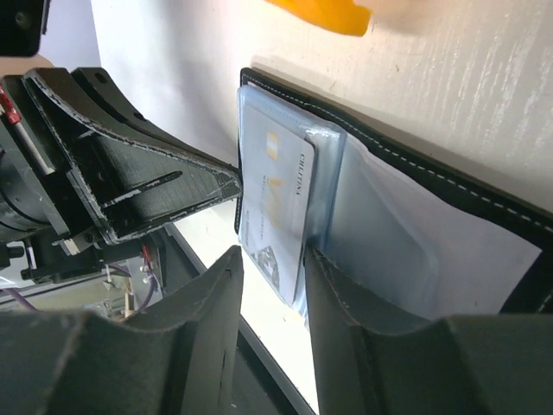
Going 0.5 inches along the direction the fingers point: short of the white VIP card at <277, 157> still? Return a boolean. True
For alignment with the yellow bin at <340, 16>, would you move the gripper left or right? Right
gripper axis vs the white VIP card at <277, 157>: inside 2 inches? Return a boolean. True
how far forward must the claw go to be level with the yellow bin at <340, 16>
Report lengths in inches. 0.2 inches
